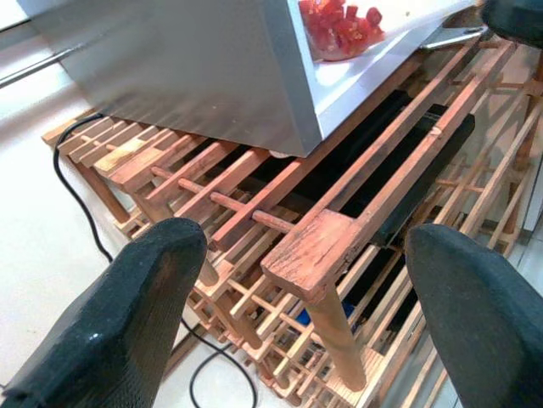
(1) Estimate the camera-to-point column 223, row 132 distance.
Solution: 0.295 meters
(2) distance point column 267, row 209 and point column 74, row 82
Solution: 0.428 meters
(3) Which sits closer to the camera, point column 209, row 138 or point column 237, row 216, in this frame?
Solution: point column 237, row 216
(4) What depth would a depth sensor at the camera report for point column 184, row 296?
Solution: 0.090 meters
